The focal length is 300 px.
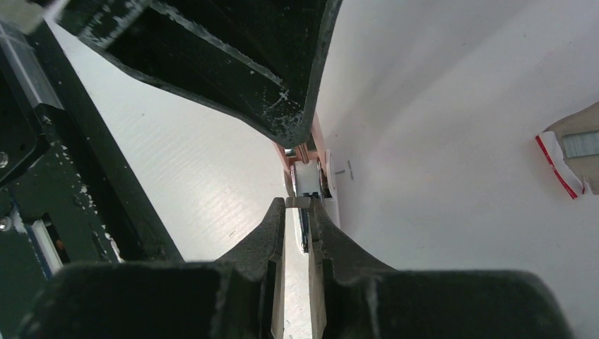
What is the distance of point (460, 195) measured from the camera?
17.3 cm

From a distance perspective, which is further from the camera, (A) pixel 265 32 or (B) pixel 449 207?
(B) pixel 449 207

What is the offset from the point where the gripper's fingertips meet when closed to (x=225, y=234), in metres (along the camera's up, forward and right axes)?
(-0.027, 0.056, -0.050)

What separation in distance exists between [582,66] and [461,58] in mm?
61

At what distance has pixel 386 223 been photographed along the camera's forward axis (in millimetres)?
181

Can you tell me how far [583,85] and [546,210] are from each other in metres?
0.072

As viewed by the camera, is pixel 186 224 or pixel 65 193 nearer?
pixel 186 224

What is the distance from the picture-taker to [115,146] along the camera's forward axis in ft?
0.799

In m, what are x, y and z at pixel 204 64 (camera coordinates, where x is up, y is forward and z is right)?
(0.034, 0.097, -0.031)

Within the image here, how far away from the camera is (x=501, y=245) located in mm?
164

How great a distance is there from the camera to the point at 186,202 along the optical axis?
0.707 feet

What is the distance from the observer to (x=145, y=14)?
82 mm

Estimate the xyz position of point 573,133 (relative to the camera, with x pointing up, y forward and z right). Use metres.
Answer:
(0.019, 0.158, 0.143)

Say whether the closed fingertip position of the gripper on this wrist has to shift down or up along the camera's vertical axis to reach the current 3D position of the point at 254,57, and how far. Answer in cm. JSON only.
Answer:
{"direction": "up", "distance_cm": 5.3}

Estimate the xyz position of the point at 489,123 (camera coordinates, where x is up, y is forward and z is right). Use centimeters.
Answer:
(2.6, 17.4, 10.8)

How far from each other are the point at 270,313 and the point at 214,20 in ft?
0.255

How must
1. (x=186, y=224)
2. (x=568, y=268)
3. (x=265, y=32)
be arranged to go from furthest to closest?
(x=186, y=224), (x=568, y=268), (x=265, y=32)

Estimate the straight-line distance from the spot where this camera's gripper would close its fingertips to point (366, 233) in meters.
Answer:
0.057

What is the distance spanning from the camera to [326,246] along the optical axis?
87 millimetres

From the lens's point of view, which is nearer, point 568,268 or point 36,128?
point 568,268

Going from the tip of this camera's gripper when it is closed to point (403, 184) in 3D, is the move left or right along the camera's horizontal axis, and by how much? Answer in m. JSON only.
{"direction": "right", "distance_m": 0.062}

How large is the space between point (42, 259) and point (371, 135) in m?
0.265

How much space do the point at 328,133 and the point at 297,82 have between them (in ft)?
0.305

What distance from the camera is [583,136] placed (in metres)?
0.157

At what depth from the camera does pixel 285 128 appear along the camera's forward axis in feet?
0.390

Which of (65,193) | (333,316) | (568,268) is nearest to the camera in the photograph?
(333,316)

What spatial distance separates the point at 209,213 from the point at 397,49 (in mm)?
165
